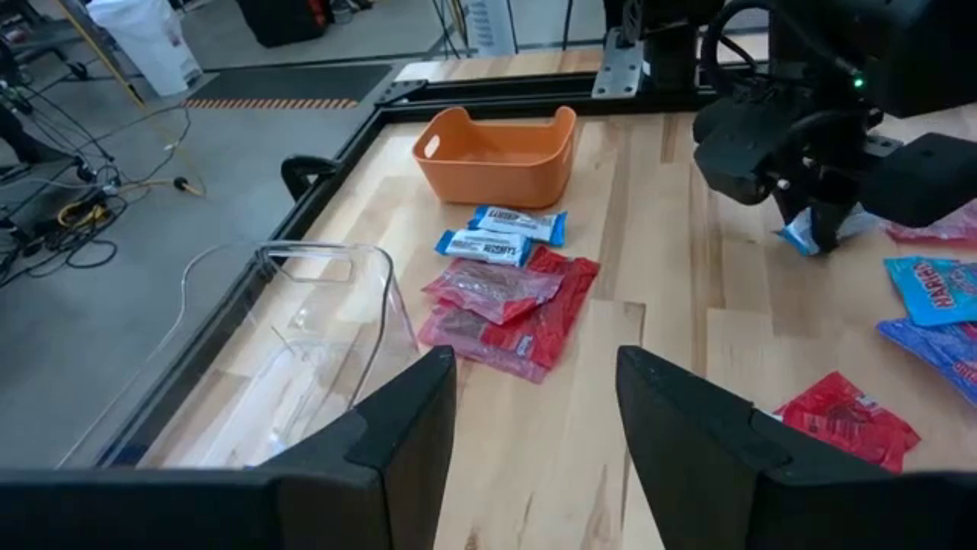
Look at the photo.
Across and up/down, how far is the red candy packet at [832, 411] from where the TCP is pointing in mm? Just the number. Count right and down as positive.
[+193, +119]
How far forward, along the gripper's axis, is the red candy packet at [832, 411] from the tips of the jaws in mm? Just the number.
153
